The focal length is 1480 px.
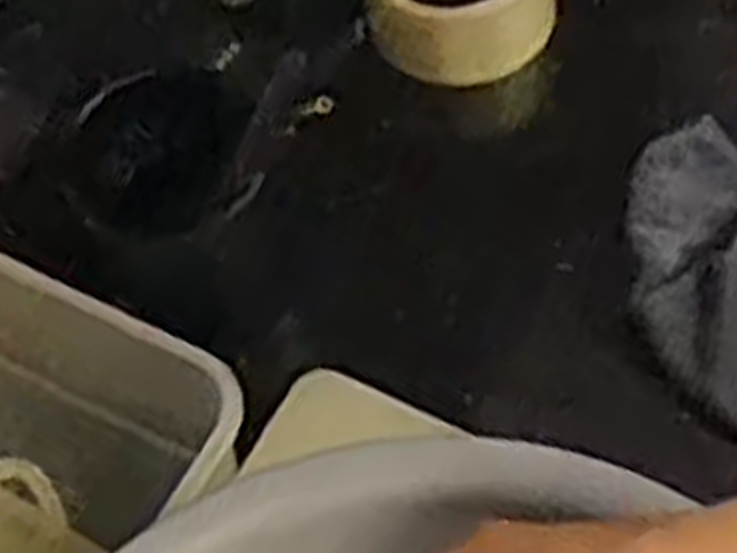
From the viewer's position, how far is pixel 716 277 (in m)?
0.617

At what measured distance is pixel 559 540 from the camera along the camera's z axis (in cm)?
44.5

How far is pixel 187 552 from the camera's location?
512 millimetres

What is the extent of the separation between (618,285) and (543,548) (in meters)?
0.219

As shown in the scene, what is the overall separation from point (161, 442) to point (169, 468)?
0.012 meters

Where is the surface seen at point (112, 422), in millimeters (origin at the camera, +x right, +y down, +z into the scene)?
(-113, 65, 665)

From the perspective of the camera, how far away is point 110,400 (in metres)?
0.666

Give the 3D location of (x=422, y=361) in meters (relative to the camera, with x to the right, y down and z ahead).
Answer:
(0.024, 0.038, 0.662)

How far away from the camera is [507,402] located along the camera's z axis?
0.660m

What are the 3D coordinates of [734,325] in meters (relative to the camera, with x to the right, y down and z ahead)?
(0.153, 0.020, 0.611)

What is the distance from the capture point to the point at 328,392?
2.001ft

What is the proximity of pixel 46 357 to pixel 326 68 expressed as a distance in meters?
0.206

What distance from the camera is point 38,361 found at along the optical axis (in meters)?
0.661

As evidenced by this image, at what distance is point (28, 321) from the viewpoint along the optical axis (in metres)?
0.661

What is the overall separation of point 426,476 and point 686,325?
0.161 metres

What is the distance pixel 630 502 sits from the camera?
0.485 metres
